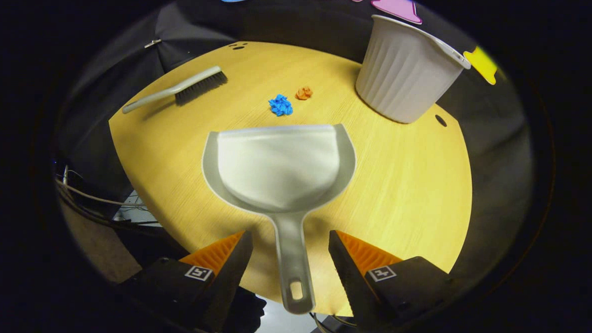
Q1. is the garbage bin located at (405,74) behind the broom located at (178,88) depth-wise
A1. no

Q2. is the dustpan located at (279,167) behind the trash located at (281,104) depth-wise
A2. no

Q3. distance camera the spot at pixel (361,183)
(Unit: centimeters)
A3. about 23.1 centimeters

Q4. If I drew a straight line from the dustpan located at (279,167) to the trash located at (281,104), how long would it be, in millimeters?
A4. about 135 millimeters

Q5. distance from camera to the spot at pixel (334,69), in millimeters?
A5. about 407 millimeters

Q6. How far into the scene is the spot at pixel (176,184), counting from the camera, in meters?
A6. about 0.208 meters

